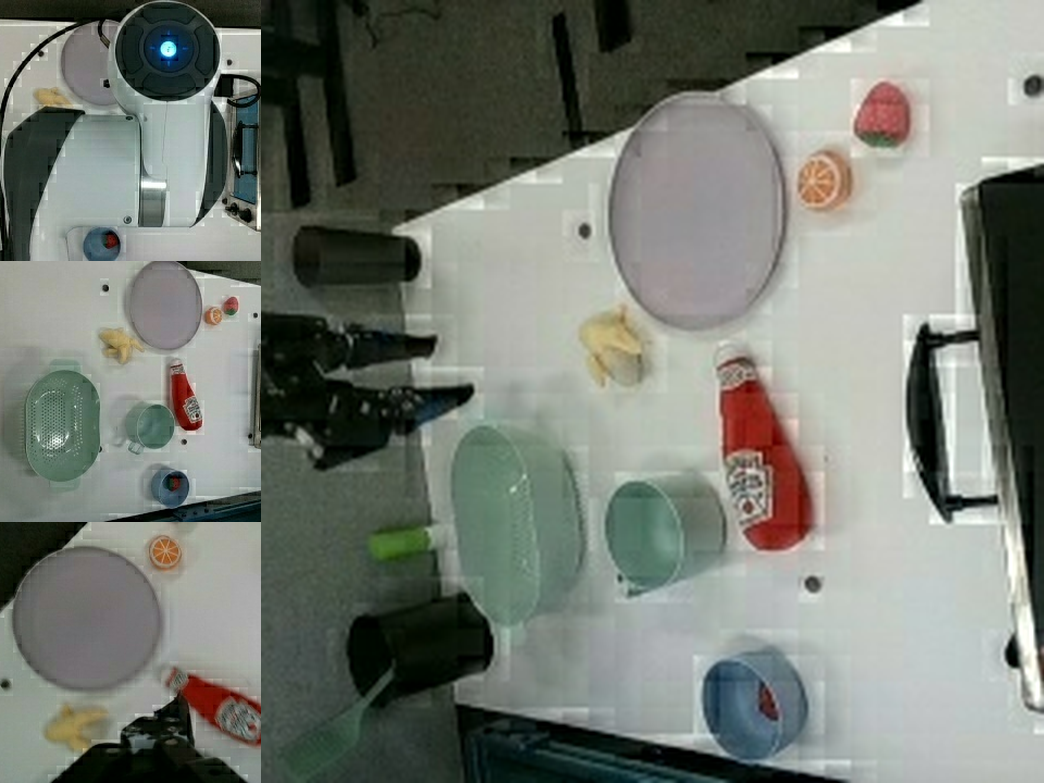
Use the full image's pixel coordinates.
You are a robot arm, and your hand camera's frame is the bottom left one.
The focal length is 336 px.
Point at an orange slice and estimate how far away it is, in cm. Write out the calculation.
Pixel: (164, 551)
Endpoints: (148, 552), (180, 552)
Apparent size = 180 − 148 = 32 px
True size ≈ 5.5 cm
Depth = focal length × true size / apparent size = 336 × 5.5 / 32 = 57.8 cm
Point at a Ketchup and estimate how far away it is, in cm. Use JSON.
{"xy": [226, 710], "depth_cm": 51.8}
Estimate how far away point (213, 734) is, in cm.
56.6
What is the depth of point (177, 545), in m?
0.572
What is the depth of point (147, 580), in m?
0.568
